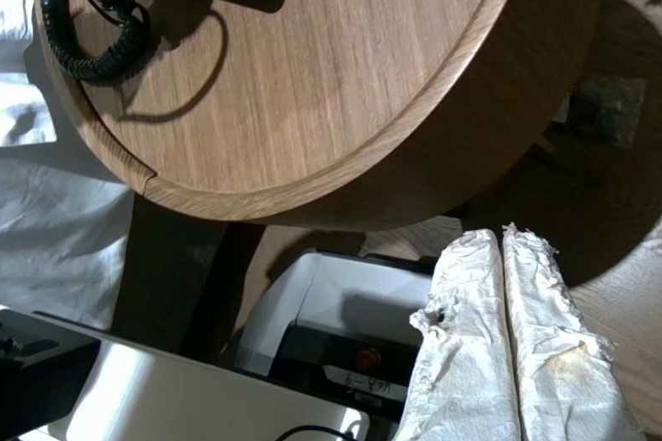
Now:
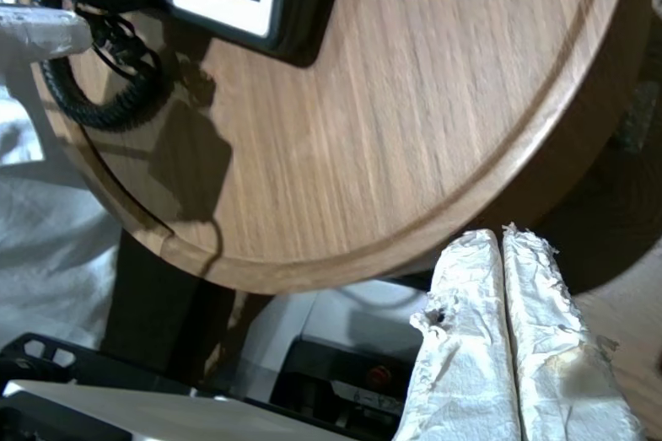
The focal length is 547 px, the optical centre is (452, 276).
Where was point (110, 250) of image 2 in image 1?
[120, 240]
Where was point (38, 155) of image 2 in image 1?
[51, 137]
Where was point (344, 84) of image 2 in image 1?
[306, 23]
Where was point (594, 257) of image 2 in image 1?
[589, 252]
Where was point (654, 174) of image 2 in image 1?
[644, 168]
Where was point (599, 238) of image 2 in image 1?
[591, 231]
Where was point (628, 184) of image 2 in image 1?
[619, 177]
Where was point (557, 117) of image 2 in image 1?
[488, 31]
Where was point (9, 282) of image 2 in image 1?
[21, 262]
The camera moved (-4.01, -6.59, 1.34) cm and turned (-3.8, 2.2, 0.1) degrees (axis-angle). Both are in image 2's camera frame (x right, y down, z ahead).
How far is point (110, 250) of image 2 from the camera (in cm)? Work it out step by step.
Same point in image 1: (120, 240)
Lens distortion: small
With the camera's turn undone = (120, 240) rotated by (3.8, -2.2, -0.1) degrees = (88, 203)
Shift in y = 203 - 250 = -47 px
Pixels from centre = 203 - 276 = -73 px
Depth = (focal length · move down - pixels from centre · move ahead) / shift = (547 · (-6.59) - (-73) · 1.34) / (-47) = (-3604.73 - (-97.82)) / (-47) = -3506.91 / (-47) = 74.6 cm
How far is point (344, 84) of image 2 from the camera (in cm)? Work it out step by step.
Same point in image 1: (306, 23)
Lens distortion: small
With the camera's turn undone = (306, 23) rotated by (3.8, -2.2, -0.1) degrees = (277, -25)
Shift in y = -25 - 84 = -109 px
Pixels from centre = -25 - 276 = -301 px
Depth = (focal length · move down - pixels from centre · move ahead) / shift = (547 · (-6.59) - (-301) · 1.34) / (-109) = (-3604.73 - (-403.34)) / (-109) = -3201.39 / (-109) = 29.4 cm
